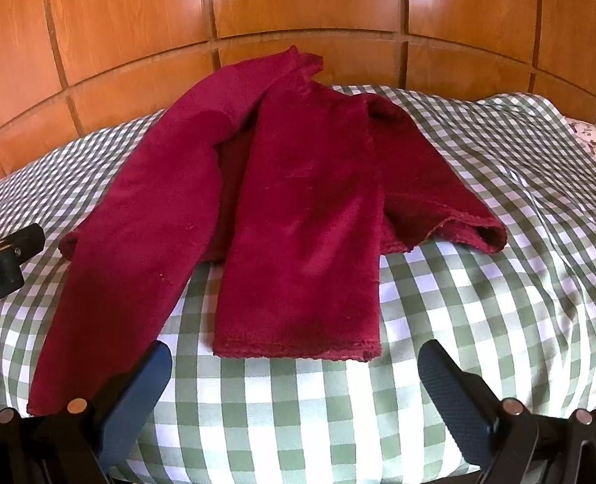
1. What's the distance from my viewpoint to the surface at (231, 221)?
0.243 m
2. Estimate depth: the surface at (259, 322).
0.164 m
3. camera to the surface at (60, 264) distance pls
0.263 m
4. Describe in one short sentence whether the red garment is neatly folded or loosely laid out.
The red garment is loosely laid out and rumpled, not neatly folded.
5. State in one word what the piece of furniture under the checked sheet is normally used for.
Sleeping
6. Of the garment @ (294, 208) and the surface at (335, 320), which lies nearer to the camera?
the surface at (335, 320)
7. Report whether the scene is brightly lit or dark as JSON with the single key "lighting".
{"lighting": "bright"}
